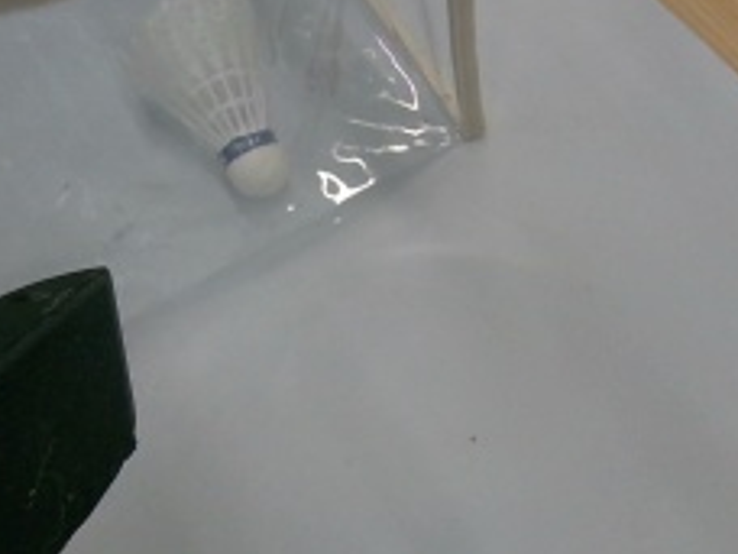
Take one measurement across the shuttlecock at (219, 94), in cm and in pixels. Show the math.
Real span ≈ 4.9 cm
Edge pixels: (163, 107), (267, 84)
Span in the image = sqrt((267 - 163)^2 + (107 - 84)^2) = 107 px
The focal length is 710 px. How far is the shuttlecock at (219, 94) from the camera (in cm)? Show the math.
Distance = focal length * real span / span in the image = 710 * 4.9 / 107 = 32.5 cm
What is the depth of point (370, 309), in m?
0.288
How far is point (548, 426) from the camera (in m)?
0.271
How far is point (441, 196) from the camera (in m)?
0.307
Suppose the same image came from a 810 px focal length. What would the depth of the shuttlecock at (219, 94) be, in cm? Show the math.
Distance = focal length * real span / span in the image = 810 * 4.9 / 107 = 37.1 cm
